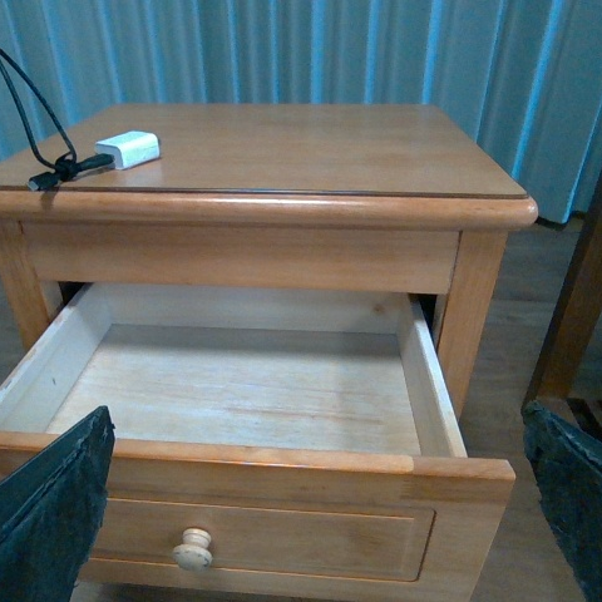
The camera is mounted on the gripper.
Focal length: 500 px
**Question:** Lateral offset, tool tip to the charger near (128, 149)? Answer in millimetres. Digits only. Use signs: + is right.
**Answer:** -136

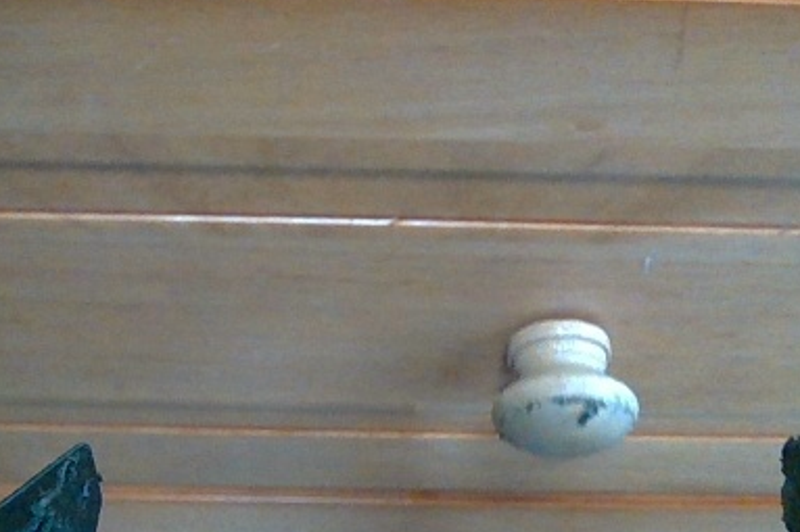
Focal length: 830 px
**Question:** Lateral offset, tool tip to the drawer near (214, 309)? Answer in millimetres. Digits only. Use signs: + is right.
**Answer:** -33

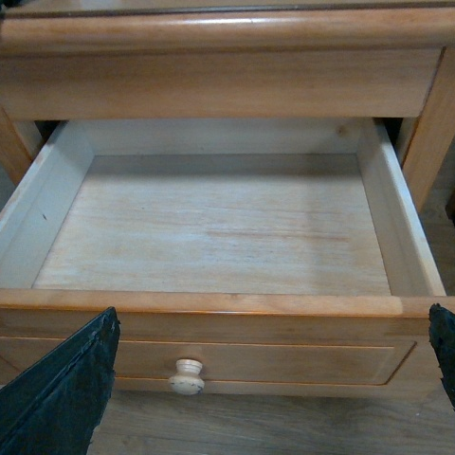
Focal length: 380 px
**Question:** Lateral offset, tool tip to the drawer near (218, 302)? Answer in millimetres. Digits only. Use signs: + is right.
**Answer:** -19

